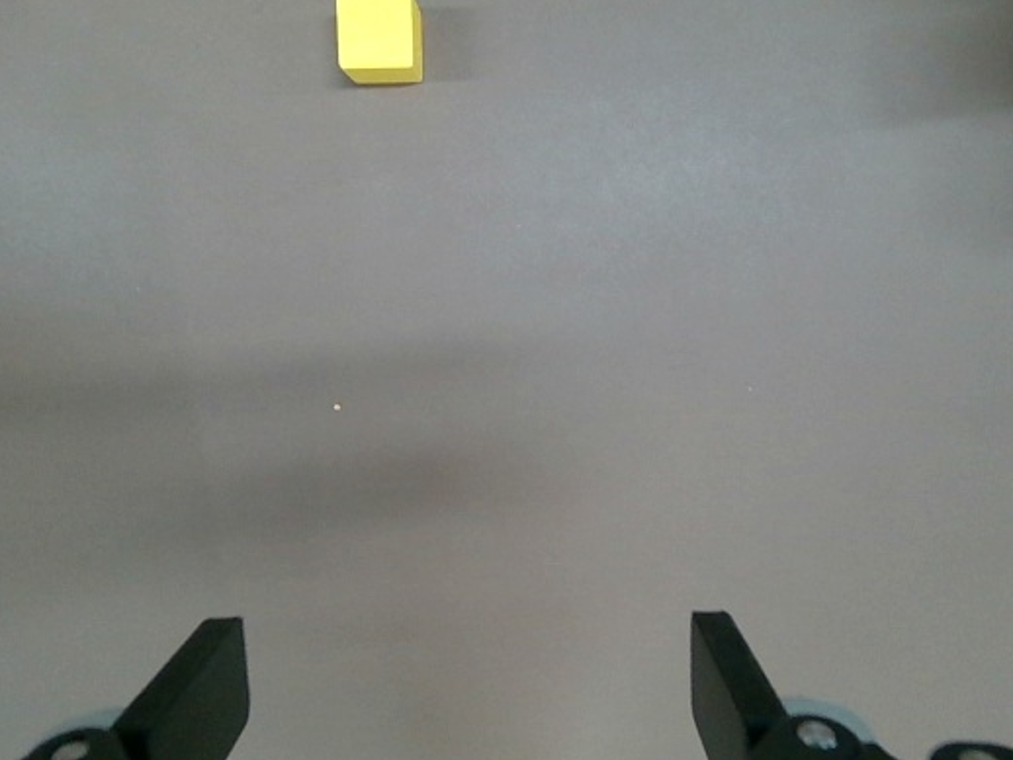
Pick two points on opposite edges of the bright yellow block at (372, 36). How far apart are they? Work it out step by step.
True size ≈ 5.2 cm
Endpoints: (339, 36), (421, 36)
Apparent size = 421 - 339 = 82 px
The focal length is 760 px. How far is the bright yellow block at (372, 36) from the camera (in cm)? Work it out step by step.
Depth = focal length · true size / apparent size = 760 · 5.2 / 82 = 48.2 cm
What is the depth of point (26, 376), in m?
0.568
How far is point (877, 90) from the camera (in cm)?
52.8
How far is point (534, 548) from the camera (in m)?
0.580
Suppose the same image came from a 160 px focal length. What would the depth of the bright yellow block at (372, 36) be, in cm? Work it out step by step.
Depth = focal length · true size / apparent size = 160 · 5.2 / 82 = 10.1 cm
